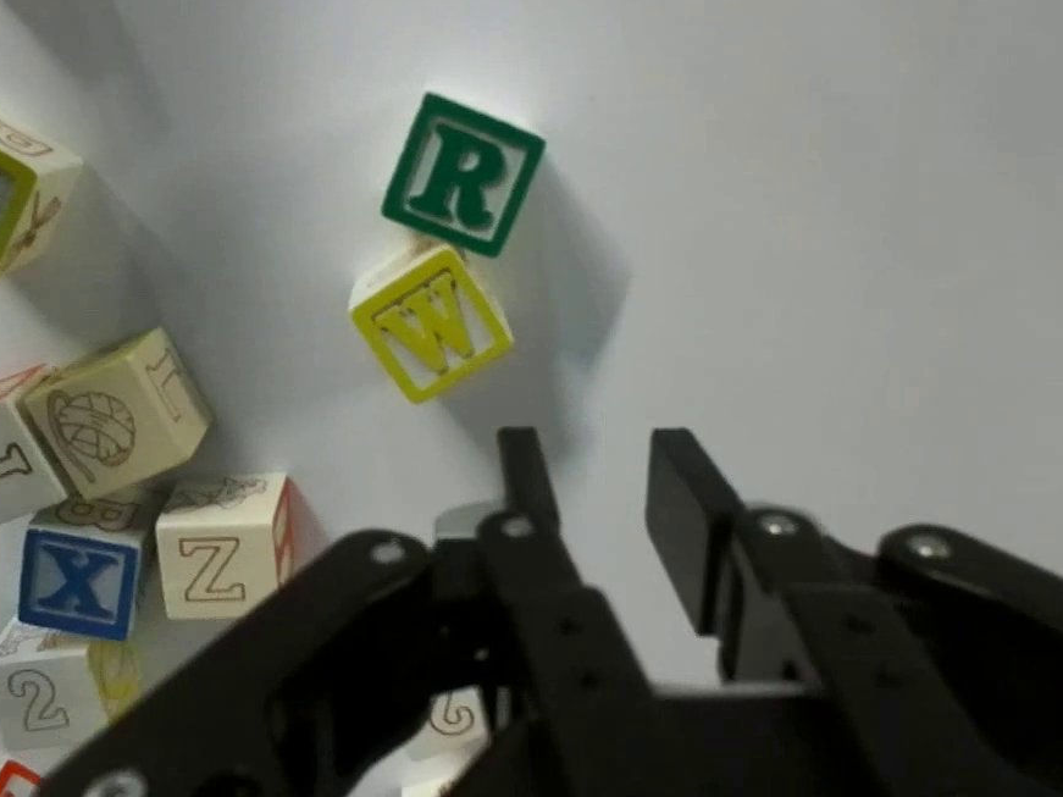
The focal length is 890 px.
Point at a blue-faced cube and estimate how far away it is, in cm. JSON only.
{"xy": [86, 540], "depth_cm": 23.5}
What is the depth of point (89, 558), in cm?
23.6
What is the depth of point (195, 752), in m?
0.086
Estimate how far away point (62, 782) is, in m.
0.083
